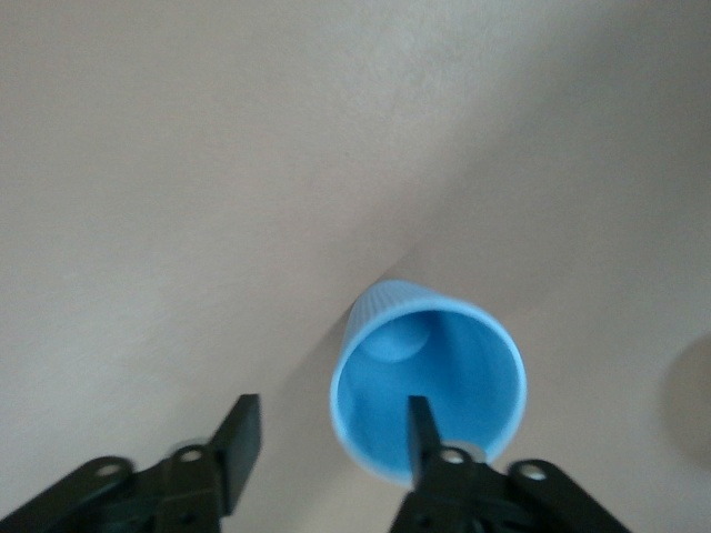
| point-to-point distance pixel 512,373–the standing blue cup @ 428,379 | 6.5 cm. |
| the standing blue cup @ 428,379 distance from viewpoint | 25.6 cm. |
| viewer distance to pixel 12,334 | 26.9 cm. |
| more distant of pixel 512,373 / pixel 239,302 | Pixel 239,302. |
